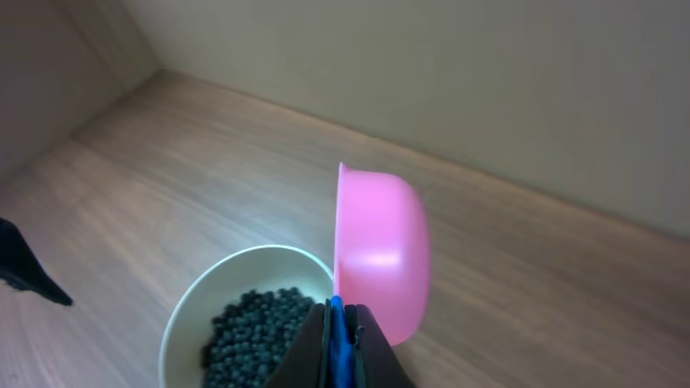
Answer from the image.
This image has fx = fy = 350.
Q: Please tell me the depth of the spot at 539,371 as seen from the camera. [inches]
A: Approximately 12.8 in.
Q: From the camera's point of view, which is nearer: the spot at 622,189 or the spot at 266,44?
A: The spot at 622,189.
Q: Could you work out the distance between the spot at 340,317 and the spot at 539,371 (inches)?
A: Approximately 13.1 in.
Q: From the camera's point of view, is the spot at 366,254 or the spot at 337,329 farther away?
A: The spot at 366,254.
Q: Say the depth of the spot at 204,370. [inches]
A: Approximately 13.2 in.
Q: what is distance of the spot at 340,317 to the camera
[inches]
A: Approximately 3.3 in.
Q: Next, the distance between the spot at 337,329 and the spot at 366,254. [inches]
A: Approximately 1.6 in.
